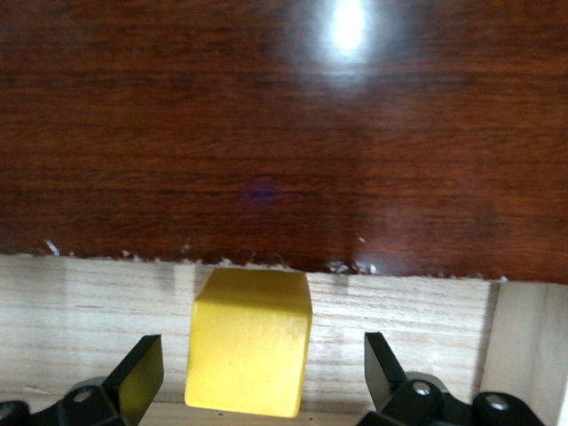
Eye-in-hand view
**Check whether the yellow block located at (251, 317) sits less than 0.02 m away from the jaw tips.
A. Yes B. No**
B. No

